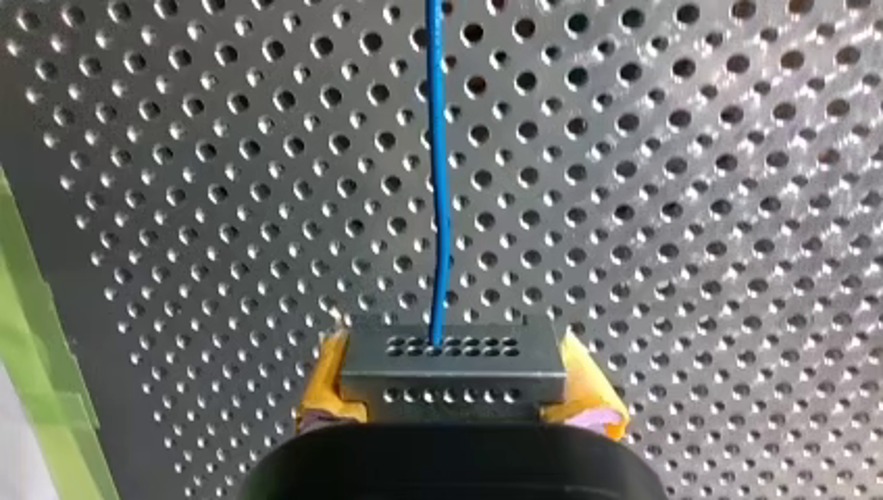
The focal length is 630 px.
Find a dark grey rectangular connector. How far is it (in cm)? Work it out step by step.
Pixel: (486, 378)
Edges: (342, 368), (563, 368)
Size in pixels = 563 - 342 = 221 px
True size ≈ 4.1 cm
Depth = focal length * true size / size in pixels = 630 * 4.1 / 221 = 11.7 cm
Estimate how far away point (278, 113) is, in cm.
26.6
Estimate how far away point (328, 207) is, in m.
0.29
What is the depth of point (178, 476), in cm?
37.8
